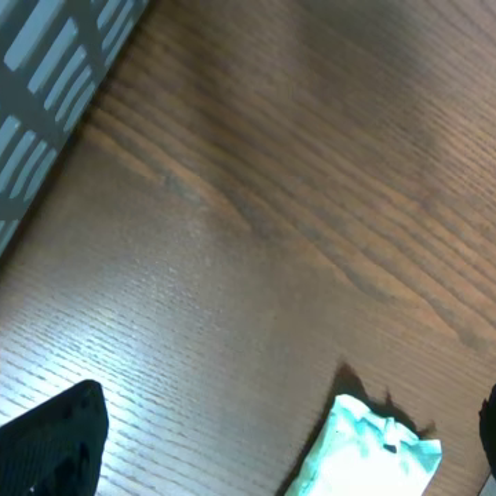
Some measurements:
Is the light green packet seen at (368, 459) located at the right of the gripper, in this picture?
Yes.

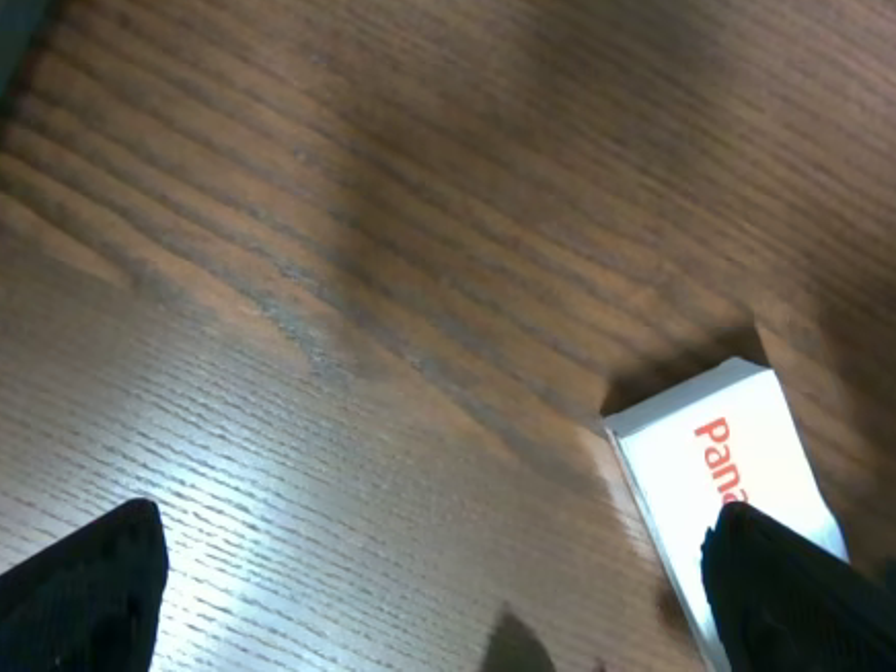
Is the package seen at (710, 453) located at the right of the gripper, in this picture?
Yes.

